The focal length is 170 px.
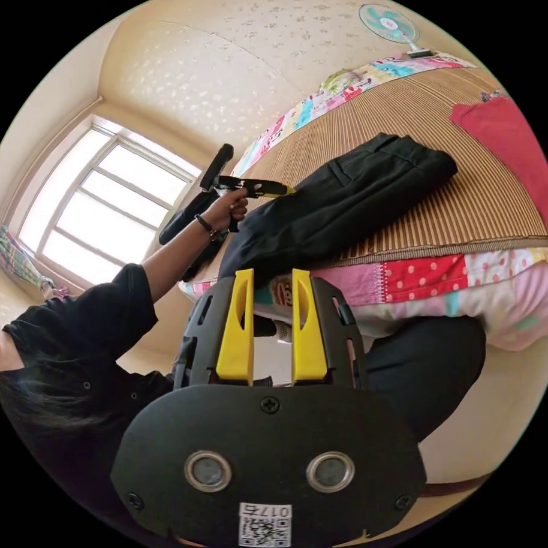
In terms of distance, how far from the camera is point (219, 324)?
7.6cm

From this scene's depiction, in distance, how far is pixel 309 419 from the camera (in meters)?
0.039

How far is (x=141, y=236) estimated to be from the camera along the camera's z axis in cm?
135.7

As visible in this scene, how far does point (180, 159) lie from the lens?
1.466 meters

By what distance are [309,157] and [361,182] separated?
0.329m

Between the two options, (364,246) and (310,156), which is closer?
(364,246)

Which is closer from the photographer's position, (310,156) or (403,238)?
(403,238)

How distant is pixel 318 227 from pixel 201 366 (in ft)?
0.698

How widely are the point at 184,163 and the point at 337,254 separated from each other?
2.095m

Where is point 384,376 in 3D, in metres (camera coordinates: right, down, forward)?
(0.117, 0.107, 0.135)

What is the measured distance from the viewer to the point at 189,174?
162.2cm

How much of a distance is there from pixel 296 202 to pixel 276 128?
1.231 metres

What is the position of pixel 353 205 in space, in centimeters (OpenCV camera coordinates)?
(10.1, -8.6, 19.1)

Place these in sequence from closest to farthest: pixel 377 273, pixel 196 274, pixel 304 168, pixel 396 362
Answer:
pixel 396 362 < pixel 377 273 < pixel 304 168 < pixel 196 274

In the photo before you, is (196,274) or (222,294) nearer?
(222,294)

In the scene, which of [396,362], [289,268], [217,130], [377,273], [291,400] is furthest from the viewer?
[217,130]

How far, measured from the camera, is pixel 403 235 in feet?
0.532

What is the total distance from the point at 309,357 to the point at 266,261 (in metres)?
0.216

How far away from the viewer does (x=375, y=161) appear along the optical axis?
0.618 ft

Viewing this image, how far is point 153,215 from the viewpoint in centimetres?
143.4

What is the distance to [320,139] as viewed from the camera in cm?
43.7

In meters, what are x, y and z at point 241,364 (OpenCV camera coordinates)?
(-0.013, 0.037, 0.061)
